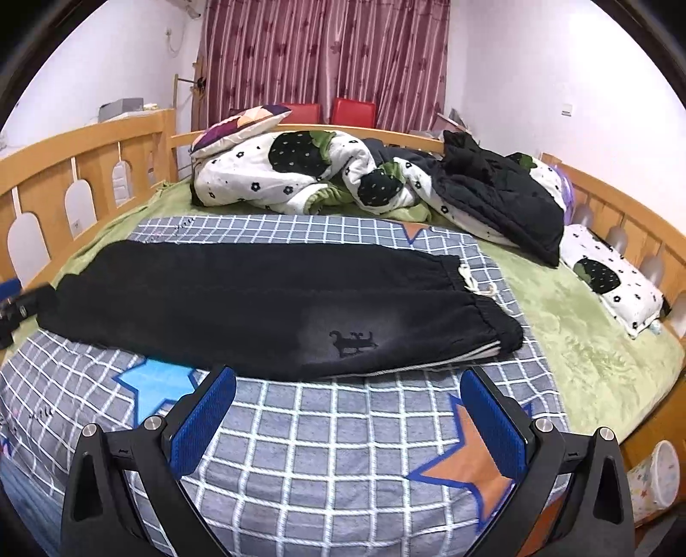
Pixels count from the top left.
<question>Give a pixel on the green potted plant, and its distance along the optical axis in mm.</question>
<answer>Not in view</answer>
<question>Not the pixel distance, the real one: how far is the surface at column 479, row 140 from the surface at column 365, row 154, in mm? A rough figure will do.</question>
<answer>Approximately 1783 mm</answer>
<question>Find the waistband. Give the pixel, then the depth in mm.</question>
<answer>column 493, row 317, 381 mm</answer>
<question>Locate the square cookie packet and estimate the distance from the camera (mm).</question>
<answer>Not visible</answer>
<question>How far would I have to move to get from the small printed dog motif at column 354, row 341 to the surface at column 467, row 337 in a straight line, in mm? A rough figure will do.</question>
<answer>Approximately 159 mm</answer>
